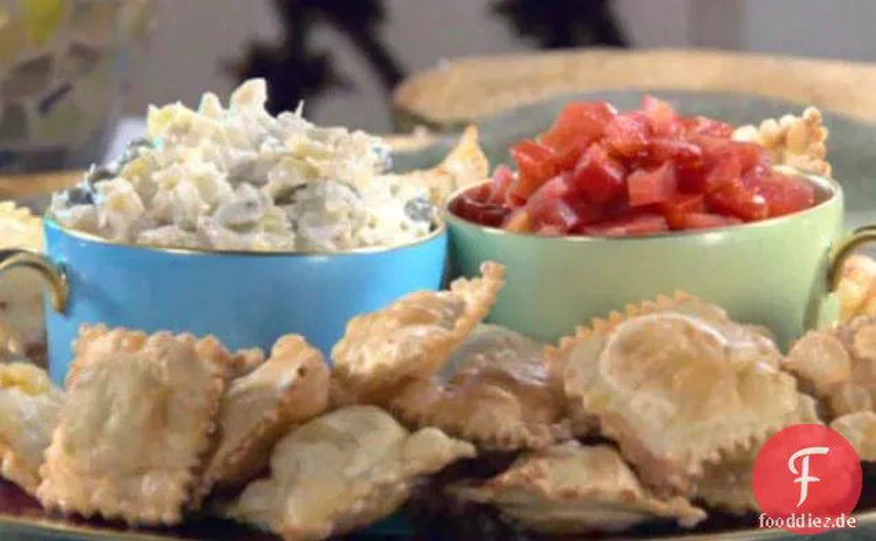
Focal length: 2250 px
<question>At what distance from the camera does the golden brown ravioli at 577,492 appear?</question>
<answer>48.0 centimetres</answer>
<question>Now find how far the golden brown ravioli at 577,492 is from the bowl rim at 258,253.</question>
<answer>13.0 centimetres</answer>
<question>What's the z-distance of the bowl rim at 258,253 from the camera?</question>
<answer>57.3 centimetres</answer>
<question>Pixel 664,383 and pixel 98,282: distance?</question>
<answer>16.8 centimetres</answer>
